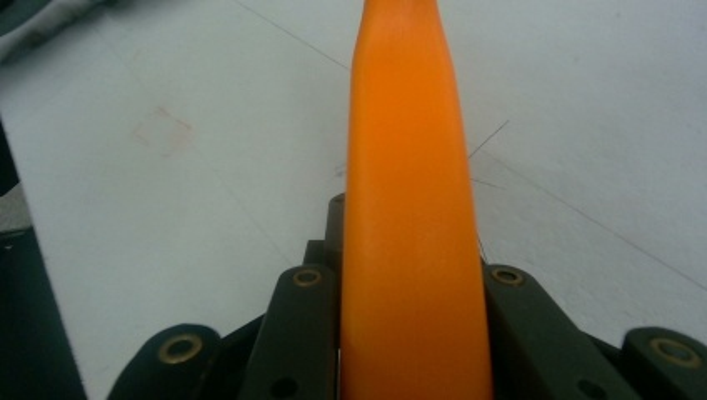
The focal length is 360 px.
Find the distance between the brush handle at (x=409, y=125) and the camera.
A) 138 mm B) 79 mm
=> B
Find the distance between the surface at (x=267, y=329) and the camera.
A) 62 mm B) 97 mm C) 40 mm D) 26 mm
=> A
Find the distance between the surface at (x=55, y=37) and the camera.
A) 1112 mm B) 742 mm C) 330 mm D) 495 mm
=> C
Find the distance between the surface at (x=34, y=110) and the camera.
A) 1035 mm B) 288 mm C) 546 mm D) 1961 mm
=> B
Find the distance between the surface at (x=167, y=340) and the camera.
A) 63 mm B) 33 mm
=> A
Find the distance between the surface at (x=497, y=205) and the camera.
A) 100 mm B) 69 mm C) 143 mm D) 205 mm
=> C
